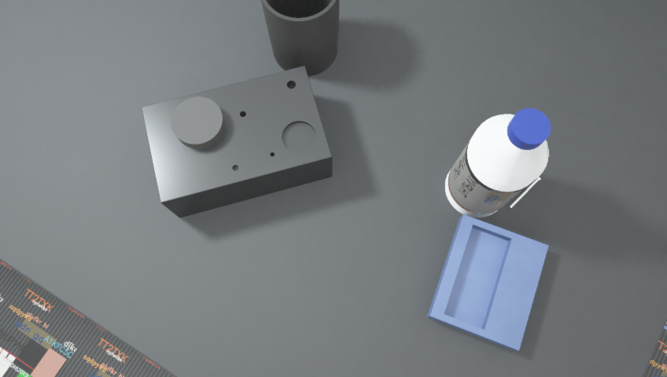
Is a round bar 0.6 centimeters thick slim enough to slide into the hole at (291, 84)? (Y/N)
Y.
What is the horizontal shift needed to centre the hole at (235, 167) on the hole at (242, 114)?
5.6 centimeters.
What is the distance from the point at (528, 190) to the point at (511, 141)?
17.2 centimeters.
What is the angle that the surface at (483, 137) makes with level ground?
60°.
